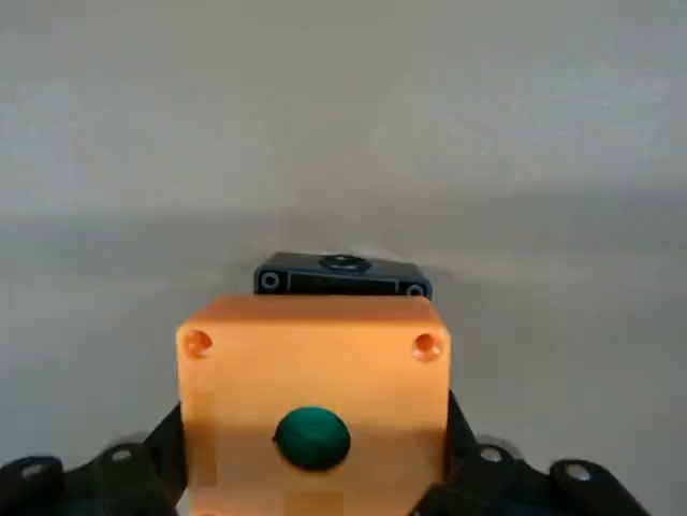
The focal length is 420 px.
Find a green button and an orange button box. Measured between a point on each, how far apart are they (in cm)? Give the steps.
Green button: pixel (311, 438), depth ≈ 11.7 cm
Orange button box: pixel (313, 370), depth ≈ 11.4 cm
Difference across the image ≈ 2.0 cm
Depth difference = 11.7 - 11.4 = 0.3 cm
Distance = sqrt(difference across the image^2 + depth difference^2) = sqrt(2.0^2 + 0.3^2) = 2.0 cm
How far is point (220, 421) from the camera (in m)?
0.12
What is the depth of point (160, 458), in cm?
10.7
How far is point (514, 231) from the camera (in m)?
0.19
